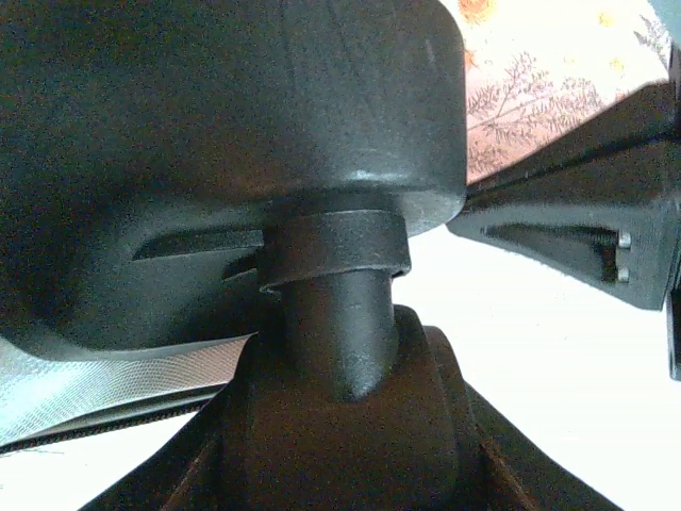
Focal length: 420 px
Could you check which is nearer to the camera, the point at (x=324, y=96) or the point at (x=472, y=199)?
the point at (x=324, y=96)
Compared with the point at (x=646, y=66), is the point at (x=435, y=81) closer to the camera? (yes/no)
yes
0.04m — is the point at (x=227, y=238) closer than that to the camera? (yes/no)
no
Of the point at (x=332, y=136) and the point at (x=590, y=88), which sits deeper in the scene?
the point at (x=590, y=88)
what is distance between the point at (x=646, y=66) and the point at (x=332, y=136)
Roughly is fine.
roughly 0.40m
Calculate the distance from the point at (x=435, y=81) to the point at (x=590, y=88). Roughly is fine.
roughly 0.33m
